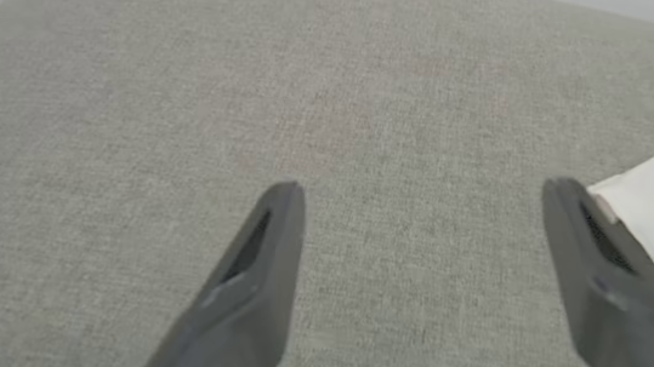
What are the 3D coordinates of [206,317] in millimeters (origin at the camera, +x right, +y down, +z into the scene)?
(-14, 16, 79)

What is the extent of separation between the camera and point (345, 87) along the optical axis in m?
0.284

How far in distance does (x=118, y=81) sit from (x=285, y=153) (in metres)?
0.093

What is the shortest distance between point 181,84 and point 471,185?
0.142 m

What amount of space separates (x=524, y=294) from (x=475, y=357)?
0.030 metres

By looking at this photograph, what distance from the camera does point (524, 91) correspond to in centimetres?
28.4

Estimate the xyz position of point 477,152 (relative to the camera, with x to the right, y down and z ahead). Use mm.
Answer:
(64, -13, 251)

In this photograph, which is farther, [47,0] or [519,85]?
[47,0]

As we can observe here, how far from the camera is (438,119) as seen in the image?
10.53 inches

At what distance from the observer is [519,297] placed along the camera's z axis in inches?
7.93

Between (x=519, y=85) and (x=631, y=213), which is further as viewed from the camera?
(x=519, y=85)

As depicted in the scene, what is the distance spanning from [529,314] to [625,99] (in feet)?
0.474

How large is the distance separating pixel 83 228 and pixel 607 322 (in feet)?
0.634

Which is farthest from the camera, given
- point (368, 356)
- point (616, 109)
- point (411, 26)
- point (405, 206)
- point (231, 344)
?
point (411, 26)

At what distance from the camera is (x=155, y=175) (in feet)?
0.803

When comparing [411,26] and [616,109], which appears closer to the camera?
[616,109]

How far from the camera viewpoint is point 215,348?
7.5 cm

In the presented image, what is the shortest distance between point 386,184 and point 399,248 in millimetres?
31

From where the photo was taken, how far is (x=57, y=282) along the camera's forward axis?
8.32 inches

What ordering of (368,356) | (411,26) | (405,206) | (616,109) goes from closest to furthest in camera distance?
(368,356), (405,206), (616,109), (411,26)

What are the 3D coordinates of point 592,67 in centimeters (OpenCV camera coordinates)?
(14.4, -6.2, 30.3)

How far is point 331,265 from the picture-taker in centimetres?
21.3

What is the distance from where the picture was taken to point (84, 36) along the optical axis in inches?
12.62
